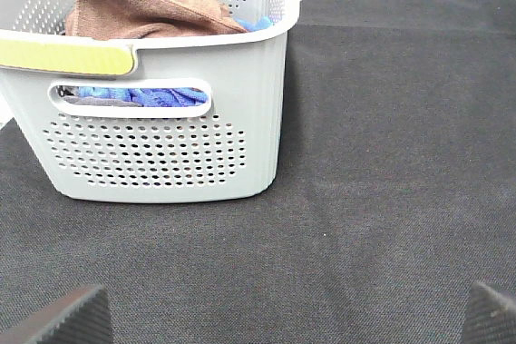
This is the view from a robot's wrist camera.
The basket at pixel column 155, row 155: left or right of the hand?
Left

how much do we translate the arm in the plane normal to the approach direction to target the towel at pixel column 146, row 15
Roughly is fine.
Left by 6 inches, up by 3 inches

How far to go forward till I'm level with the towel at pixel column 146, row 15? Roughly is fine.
16 inches

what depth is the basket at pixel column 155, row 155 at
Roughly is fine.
15 inches

